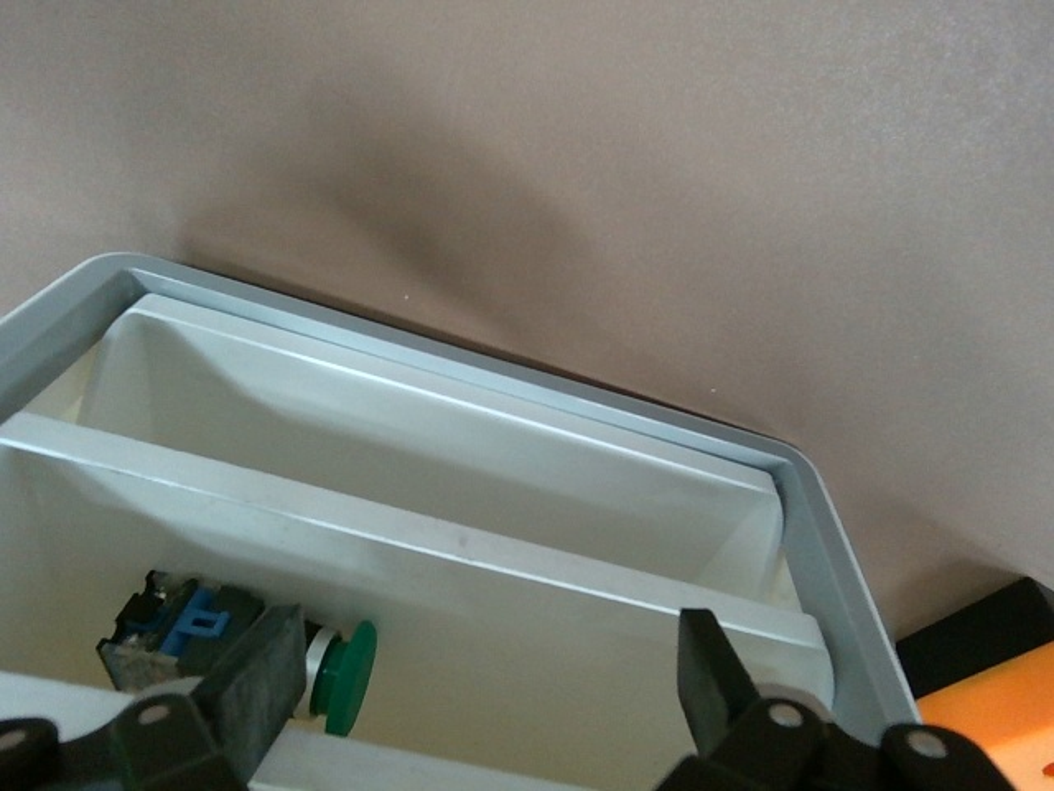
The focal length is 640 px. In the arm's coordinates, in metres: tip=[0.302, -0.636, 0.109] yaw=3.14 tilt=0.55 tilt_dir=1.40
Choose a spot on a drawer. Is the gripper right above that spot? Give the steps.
Drawer: at (494, 373)
Where the gripper would land: (506, 556)
Offset right in the image ≈ -0.013 m
Offset up in the image ≈ 0.015 m
Image right, in the arm's axes = (cos(yaw), sin(yaw)) = (cos(3.14), sin(3.14)) = (-1.000, 0.002)
Image up, in the arm's axes = (-sin(yaw), cos(yaw)) = (-0.002, -1.000)
Move = offset right * image right + offset up * image up = -0.013 * (-1.000, 0.002) + 0.015 * (-0.002, -1.000) = (0.013, -0.015) m
New position = tip + move = (0.302, -0.636) + (0.013, -0.015) = (0.315, -0.651) m
Length of the move = sqrt(0.013^2 + (-0.015)^2) = 0.01985 m
Lined up (within 0.02 m)? 0.01985 < 0.02, so yes
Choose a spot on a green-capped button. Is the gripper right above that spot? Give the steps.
Green-capped button: at (340, 676)
Where the gripper would land: (506, 556)
Offset right in the image ≈ -0.052 m
Offset up in the image ≈ -0.038 m
Image right, in the arm's axes = (cos(yaw), sin(yaw)) = (cos(3.14), sin(3.14)) = (-1.000, 0.002)
Image up, in the arm's axes = (-sin(yaw), cos(yaw)) = (-0.002, -1.000)
Move = offset right * image right + offset up * image up = -0.052 * (-1.000, 0.002) + (-0.038) * (-0.002, -1.000) = (0.052, 0.038) m
New position = tip + move = (0.302, -0.636) + (0.052, 0.038) = (0.354, -0.598) m
Length of the move = sqrt(0.052^2 + 0.038^2) = 0.064 m
Lined up (within 0.02 m)? 0.064 >= 0.02, so no
